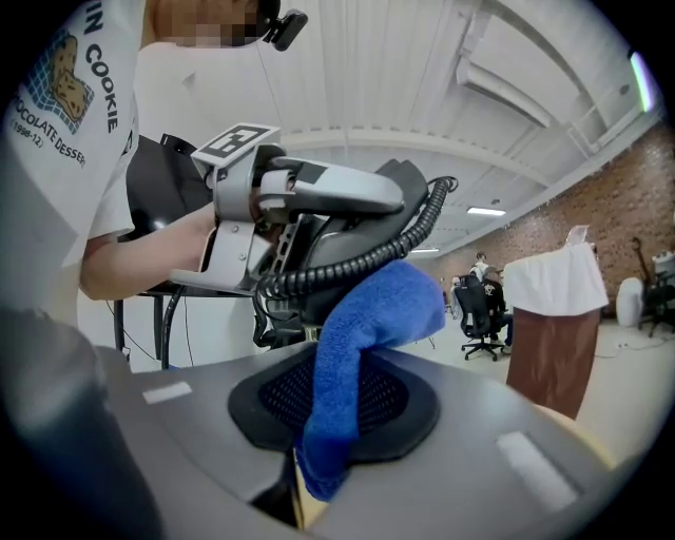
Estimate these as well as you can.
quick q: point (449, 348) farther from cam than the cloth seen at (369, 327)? yes
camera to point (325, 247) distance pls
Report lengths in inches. about 4.8 inches
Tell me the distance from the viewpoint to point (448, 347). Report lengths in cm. about 213.3 centimeters
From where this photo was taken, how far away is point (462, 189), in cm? about 248.4 centimeters
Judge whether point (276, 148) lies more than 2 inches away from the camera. yes
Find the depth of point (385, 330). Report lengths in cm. about 6.8 centimeters
